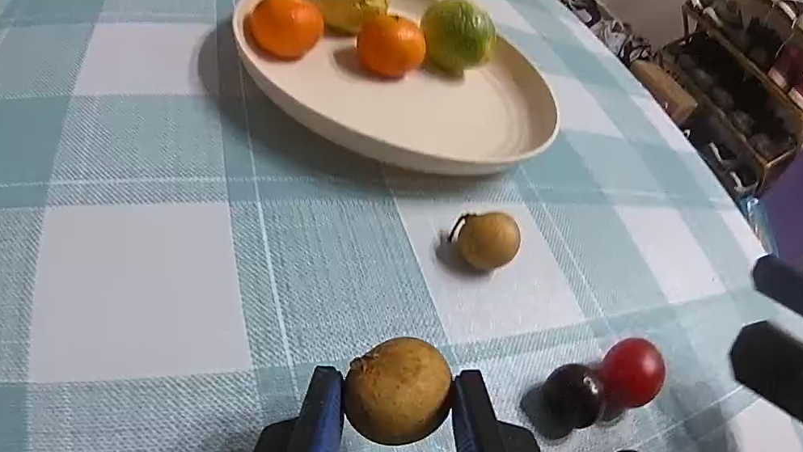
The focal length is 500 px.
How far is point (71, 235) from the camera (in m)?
0.157
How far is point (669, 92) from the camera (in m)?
1.431
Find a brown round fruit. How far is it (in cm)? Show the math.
Location: (399, 400)
Edges: (398, 337), (398, 445)
Apparent size = 445 - 337 = 108 px
Physical size: about 2.7 cm
Depth = focal length * physical size / apparent size = 500 * 2.7 / 108 = 12.5 cm
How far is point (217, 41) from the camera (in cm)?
25.9
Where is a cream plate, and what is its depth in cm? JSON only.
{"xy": [452, 120], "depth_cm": 27.7}
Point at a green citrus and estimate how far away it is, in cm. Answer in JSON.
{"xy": [458, 35], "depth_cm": 28.2}
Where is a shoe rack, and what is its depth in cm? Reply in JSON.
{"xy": [783, 71], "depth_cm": 116.7}
